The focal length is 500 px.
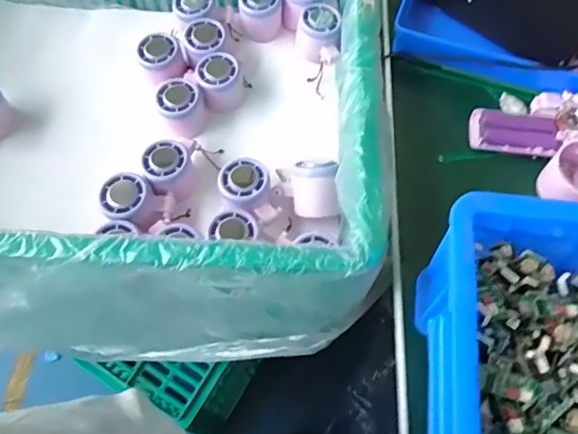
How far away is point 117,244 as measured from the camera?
37.6 cm

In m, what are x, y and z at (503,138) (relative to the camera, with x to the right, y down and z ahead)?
(0.202, -0.076, 0.473)

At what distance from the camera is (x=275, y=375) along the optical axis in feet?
3.553

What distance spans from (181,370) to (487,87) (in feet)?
1.799

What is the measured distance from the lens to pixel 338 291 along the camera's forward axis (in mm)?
418

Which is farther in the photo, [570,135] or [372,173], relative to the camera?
[570,135]

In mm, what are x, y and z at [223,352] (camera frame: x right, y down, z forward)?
(-75, 153, 577)

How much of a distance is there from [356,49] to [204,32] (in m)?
0.248

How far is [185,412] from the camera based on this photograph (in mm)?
707

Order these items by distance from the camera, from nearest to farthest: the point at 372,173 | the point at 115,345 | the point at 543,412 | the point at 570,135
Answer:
the point at 543,412, the point at 372,173, the point at 570,135, the point at 115,345

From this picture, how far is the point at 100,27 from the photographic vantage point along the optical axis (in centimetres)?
71.6

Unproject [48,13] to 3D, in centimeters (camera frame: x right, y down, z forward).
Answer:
(-35.1, -29.7, 70.1)

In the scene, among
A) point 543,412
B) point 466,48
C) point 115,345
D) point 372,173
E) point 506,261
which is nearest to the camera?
point 543,412

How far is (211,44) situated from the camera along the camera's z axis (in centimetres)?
60.7

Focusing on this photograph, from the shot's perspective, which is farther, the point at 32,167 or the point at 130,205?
the point at 32,167

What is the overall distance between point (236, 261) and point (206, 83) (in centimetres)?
30.1

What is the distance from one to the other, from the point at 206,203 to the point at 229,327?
146mm

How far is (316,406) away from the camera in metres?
1.055

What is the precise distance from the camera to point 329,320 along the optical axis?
1.644ft

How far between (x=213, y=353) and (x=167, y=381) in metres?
0.184

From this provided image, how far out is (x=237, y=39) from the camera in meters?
0.672

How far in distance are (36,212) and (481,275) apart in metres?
0.613

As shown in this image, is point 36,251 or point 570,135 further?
point 570,135
